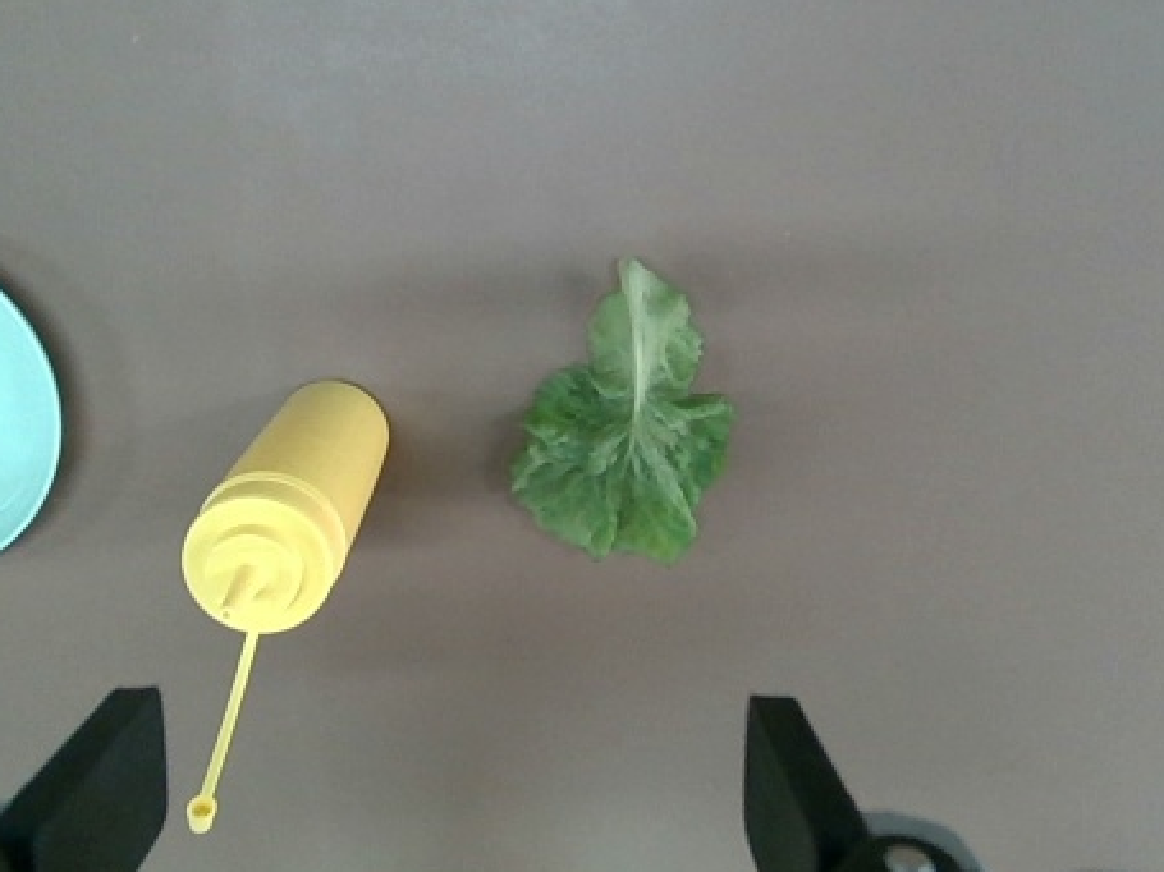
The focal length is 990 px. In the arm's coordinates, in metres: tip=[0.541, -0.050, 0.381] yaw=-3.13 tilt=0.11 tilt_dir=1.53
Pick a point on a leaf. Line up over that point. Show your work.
Leaf: at (617, 461)
Where the gripper would land: (507, 310)
Error right in the picture ~ 0.060 m
Error up in the picture ~ -0.083 m
Picture right, in the arm's axes = (cos(yaw), sin(yaw)) = (cos(-3.13), sin(-3.13)) = (-1.000, -0.012)
Picture up, in the arm's axes = (-sin(yaw), cos(yaw)) = (0.012, -1.000)
Move = error right * picture right + error up * picture up = 0.060 * (-1.000, -0.012) + (-0.083) * (0.012, -1.000) = (-0.061, 0.082) m
New position = tip + move = (0.541, -0.050) + (-0.061, 0.082) = (0.480, 0.032) m
Length of the move = sqrt((-0.061)**2 + 0.082**2) = 0.102 m
Lined up to begin with (within 0.02 m)? 0.102 >= 0.02, so no
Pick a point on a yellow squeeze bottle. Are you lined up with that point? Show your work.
Yellow squeeze bottle: at (272, 538)
Where the gripper would land: (507, 310)
Error right in the picture ~ -0.091 m
Error up in the picture ~ -0.060 m
Picture right, in the arm's axes = (cos(yaw), sin(yaw)) = (cos(-3.13), sin(-3.13)) = (-1.000, -0.012)
Picture up, in the arm's axes = (-sin(yaw), cos(yaw)) = (0.012, -1.000)
Move = error right * picture right + error up * picture up = -0.091 * (-1.000, -0.012) + (-0.060) * (0.012, -1.000) = (0.090, 0.061) m
New position = tip + move = (0.541, -0.050) + (0.090, 0.061) = (0.631, 0.011) m
Length of the move = sqrt(0.090**2 + 0.061**2) = 0.109 m
Lined up (within 0.02 m)? 0.109 >= 0.02, so no
